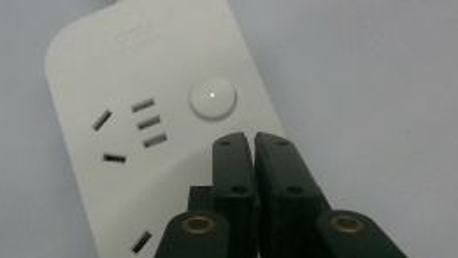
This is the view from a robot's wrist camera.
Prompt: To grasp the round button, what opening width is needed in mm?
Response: 15 millimetres

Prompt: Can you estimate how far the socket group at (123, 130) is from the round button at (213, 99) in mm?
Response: 32 millimetres

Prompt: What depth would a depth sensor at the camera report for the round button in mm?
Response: 126 millimetres

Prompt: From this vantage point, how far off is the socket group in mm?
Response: 128 millimetres

